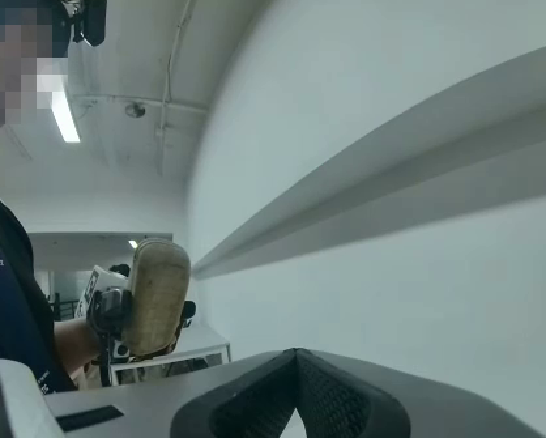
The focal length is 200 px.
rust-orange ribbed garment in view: no
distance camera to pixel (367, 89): 14.2 in
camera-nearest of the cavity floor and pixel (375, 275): not in this picture
